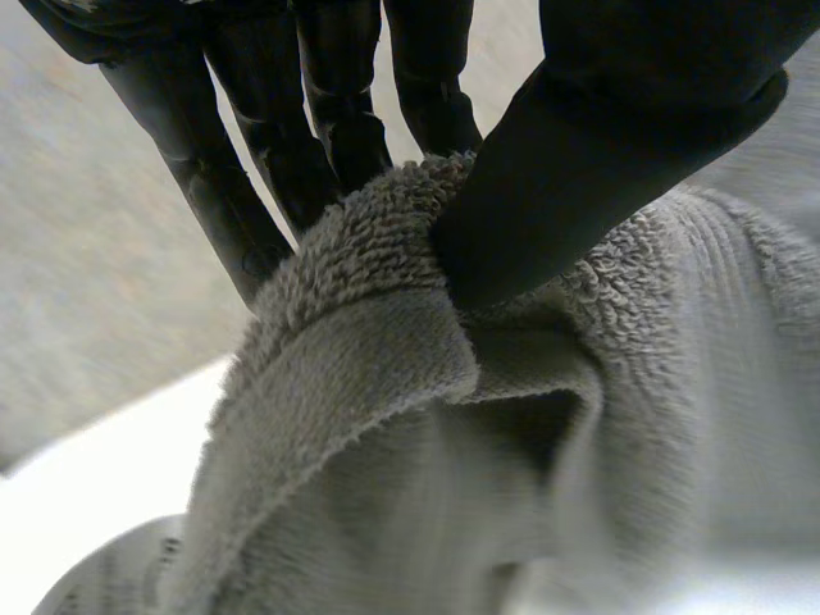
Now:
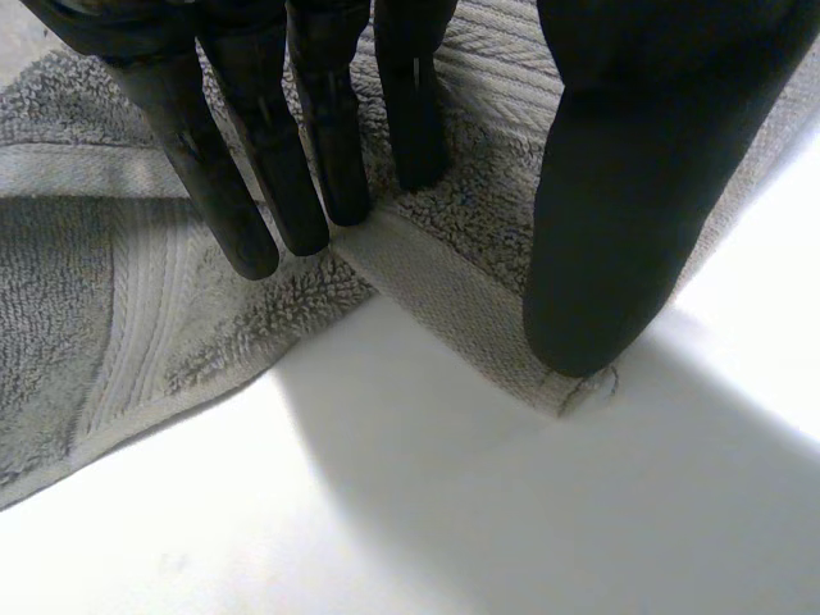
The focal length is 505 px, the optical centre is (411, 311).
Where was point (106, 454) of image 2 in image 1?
out of view
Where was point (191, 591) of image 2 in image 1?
out of view
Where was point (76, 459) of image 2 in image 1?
out of view
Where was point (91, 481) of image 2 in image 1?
out of view
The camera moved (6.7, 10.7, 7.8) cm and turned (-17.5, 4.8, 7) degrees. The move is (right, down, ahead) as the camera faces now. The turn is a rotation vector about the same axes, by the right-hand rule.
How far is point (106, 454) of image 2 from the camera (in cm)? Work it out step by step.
Same point in image 1: out of view, so can't triangulate
Depth ≈ 15.2 cm
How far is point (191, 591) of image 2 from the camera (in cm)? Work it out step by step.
Same point in image 1: out of view, so can't triangulate
Depth ≈ 12.0 cm
